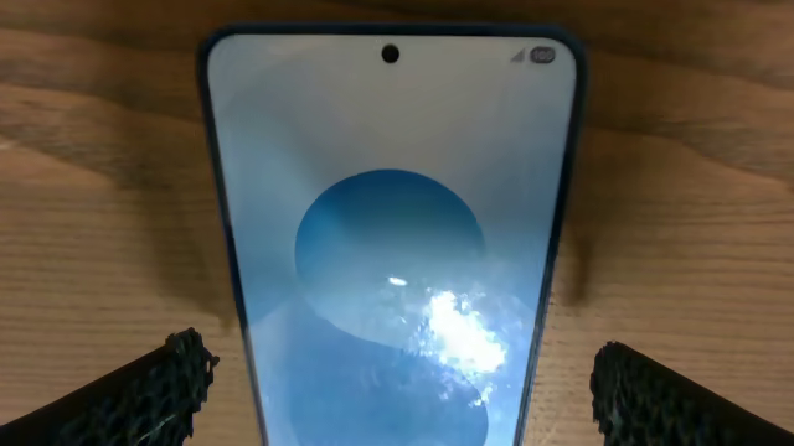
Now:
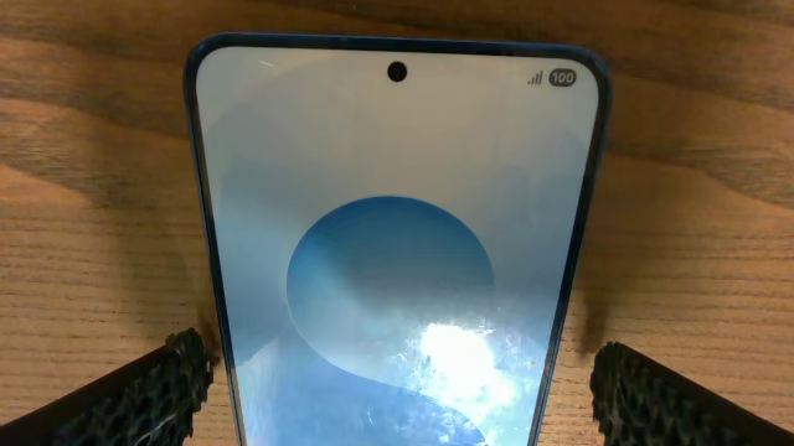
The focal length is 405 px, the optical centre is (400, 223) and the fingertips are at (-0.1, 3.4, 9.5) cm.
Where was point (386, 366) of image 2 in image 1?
[387, 329]
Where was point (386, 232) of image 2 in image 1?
[385, 203]
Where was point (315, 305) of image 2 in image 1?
[321, 272]
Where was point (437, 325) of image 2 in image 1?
[433, 290]
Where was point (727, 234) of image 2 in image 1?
[705, 201]
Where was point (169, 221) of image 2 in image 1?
[185, 198]
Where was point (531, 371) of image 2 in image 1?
[522, 331]
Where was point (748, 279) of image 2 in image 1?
[726, 243]
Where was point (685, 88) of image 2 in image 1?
[659, 62]
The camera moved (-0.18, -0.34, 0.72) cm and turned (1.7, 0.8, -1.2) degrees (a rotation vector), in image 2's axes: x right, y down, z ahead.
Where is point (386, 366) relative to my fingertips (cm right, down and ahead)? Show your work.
Match in image 1: (387, 329)
Lens distortion: small
Without the rotation = (387, 329) rotated by (-1.7, -0.8, 1.2) degrees = (379, 342)
Disparity in y = 342 − 366 = -24 px
Pixels from centre = 342 − 223 = 119 px
Depth = (focal length × move down − pixels from centre × move ahead) / disparity = (405 × (-0.34) − 119 × 0.72) / (-24) = (-137.7 − 85.68) / (-24) = -223.38 / (-24) = 9.3 cm
Right of the camera = (x − centre x) × depth / focal length = (386 − 400) × 9.3 / 405 = -0.3 cm
Down from the camera = (y − centre y) × depth / focal length = (366 − 223) × 9.3 / 405 = 3.3 cm
From the fingertips = (right, down, depth) − fingertips = (-0.3, 3.3, 9.3) − (-0.1, 3.4, 9.5) = (-0.2, -0.1, -0.2) cm
Between the fingers? yes
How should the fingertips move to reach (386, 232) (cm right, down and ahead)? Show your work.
Match in image 1: (385, 203)
Lens distortion: small
Without the rotation = (385, 203) rotated by (-1.7, -0.8, 1.2) degrees = (380, 215)
Disparity in y = 215 − 232 = -17 px
Pixels from centre = 215 − 223 = -8 px
Depth = (focal length × move down − pixels from centre × move ahead) / disparity = (405 × (-0.34) − (-8) × 0.72) / (-17) = (-137.7 − (-5.76)) / (-17) = -131.94 / (-17) = 7.8 cm
Right of the camera = (x − centre x) × depth / focal length = (386 − 400) × 7.8 / 405 = -0.3 cm
Down from the camera = (y − centre y) × depth / focal length = (232 − 223) × 7.8 / 405 = 0.2 cm
From the fingertips = (right, down, depth) − fingertips = (-0.3, 0.2, 7.8) − (-0.1, 3.4, 9.5) = (-0.2, -3.2, -1.7) cm
Between the fingers? no
